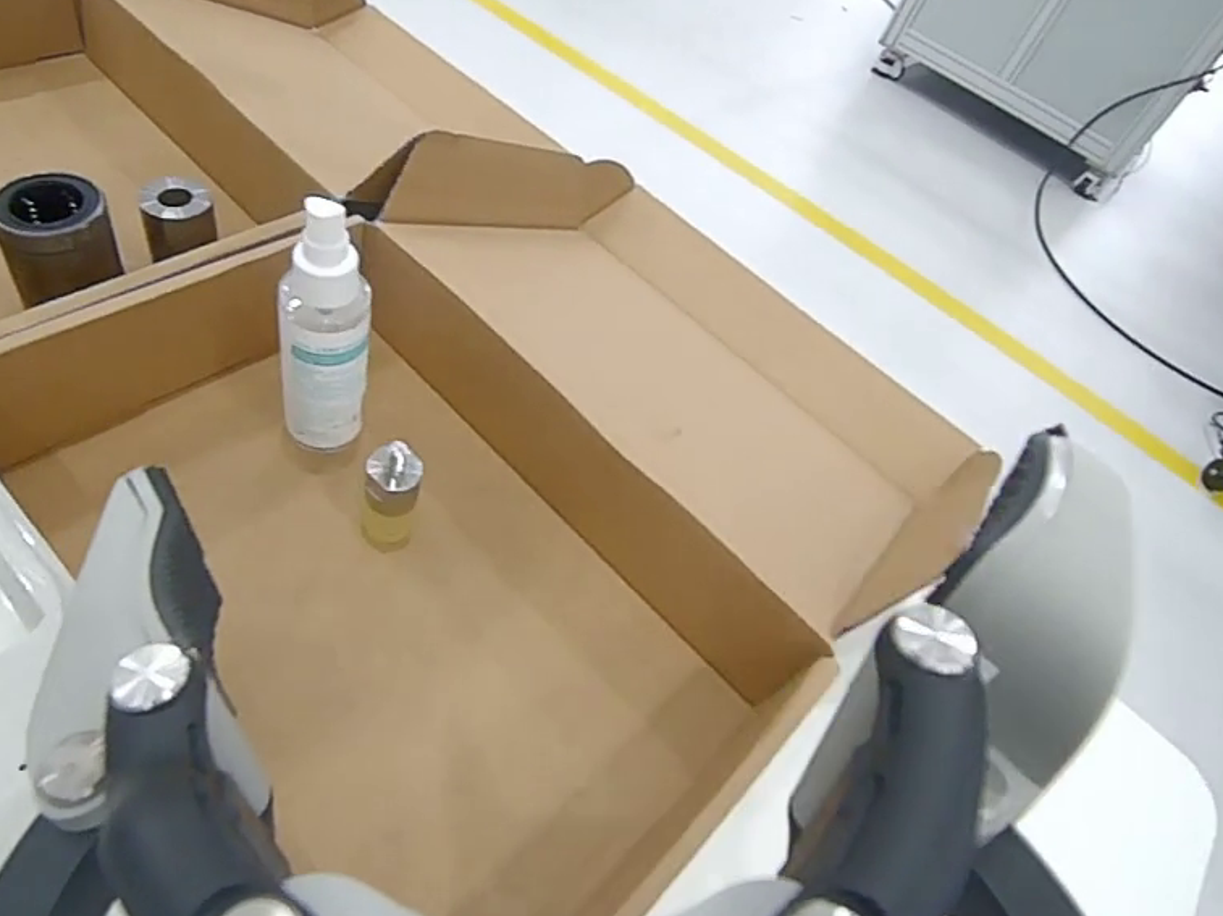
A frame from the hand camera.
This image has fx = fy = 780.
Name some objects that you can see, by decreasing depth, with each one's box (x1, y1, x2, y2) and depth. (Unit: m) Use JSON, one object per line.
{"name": "dark metal cylinder", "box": [139, 178, 218, 262], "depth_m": 0.408}
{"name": "small metal-capped glass vial", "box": [362, 441, 423, 549], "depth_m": 0.342}
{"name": "clear spray bottle", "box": [278, 195, 372, 452], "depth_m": 0.325}

